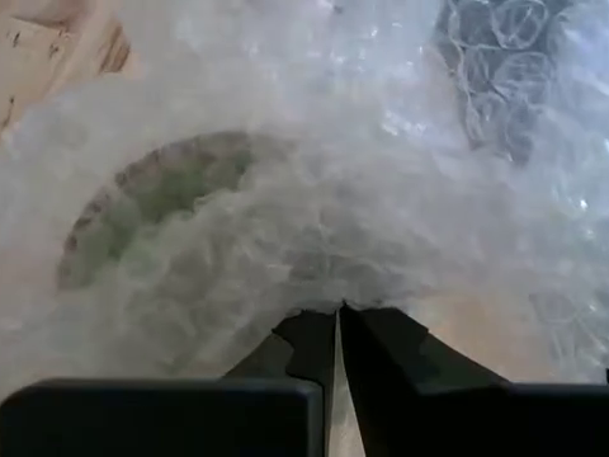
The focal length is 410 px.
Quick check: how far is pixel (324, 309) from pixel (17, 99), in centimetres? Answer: ~24.6 centimetres
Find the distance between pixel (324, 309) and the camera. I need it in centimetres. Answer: ~9.1 centimetres
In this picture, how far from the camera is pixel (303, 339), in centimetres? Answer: ~7.3 centimetres
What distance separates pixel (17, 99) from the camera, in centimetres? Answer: ~23.6 centimetres
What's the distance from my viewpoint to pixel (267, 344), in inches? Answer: ~2.8 inches
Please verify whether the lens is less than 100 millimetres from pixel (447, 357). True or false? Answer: true
